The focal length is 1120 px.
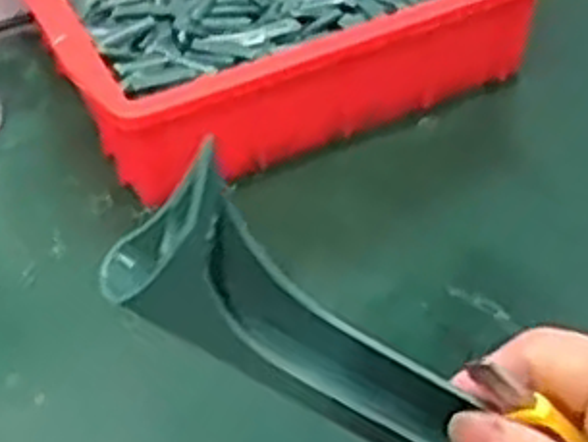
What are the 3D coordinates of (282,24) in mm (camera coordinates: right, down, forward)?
(-7, -108, 611)

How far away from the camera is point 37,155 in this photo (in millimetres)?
575

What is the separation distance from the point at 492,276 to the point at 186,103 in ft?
0.528

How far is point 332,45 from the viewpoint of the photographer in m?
0.528

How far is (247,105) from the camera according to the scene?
1.721ft

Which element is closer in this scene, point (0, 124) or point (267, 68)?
point (267, 68)

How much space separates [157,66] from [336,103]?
0.100 metres

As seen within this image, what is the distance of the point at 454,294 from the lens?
520mm

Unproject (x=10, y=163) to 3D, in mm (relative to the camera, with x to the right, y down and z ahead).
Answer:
(-146, -30, 568)

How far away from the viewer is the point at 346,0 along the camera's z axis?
623 millimetres

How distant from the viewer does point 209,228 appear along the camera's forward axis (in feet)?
1.060

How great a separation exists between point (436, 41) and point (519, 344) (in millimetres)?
237

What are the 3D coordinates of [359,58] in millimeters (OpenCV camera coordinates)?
(31, -79, 544)

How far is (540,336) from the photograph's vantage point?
360mm

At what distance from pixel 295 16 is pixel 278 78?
0.359ft

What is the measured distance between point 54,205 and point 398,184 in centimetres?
16.9

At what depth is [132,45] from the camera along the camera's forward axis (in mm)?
603

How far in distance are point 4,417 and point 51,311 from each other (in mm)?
54

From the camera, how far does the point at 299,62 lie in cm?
52.3
